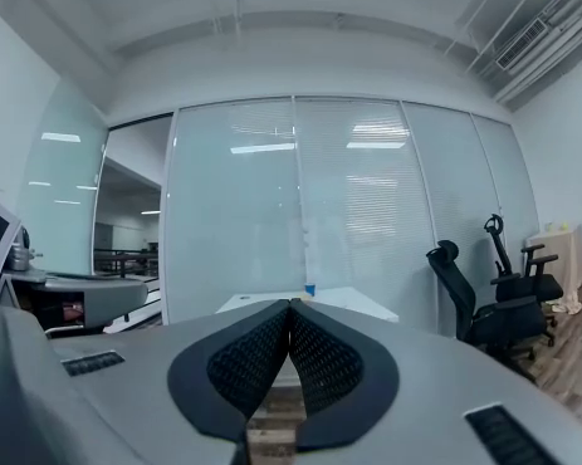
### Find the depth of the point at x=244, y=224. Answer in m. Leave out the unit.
1.32

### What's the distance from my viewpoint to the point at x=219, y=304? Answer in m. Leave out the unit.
1.29

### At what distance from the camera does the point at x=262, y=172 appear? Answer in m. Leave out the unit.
1.35

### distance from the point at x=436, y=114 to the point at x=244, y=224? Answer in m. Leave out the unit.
2.17

